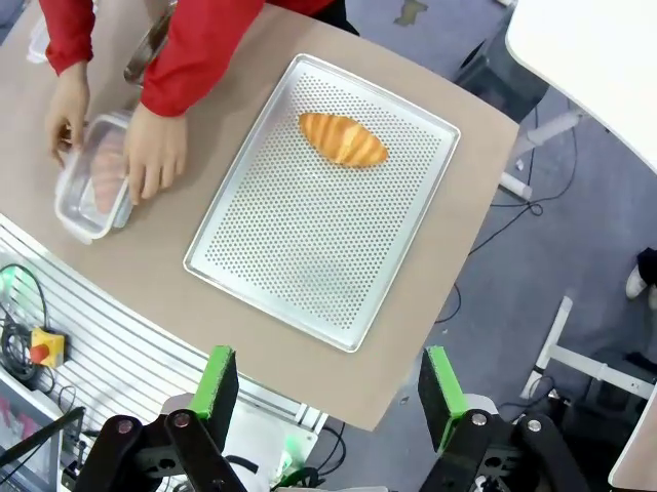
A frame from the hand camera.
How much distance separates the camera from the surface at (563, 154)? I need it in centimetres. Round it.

about 152 cm

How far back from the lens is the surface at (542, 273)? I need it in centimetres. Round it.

about 151 cm

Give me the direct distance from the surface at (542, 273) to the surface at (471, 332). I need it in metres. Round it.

about 0.44 m

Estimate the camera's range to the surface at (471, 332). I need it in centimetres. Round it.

about 150 cm

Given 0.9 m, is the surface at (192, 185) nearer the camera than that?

yes

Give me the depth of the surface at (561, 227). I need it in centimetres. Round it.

about 152 cm

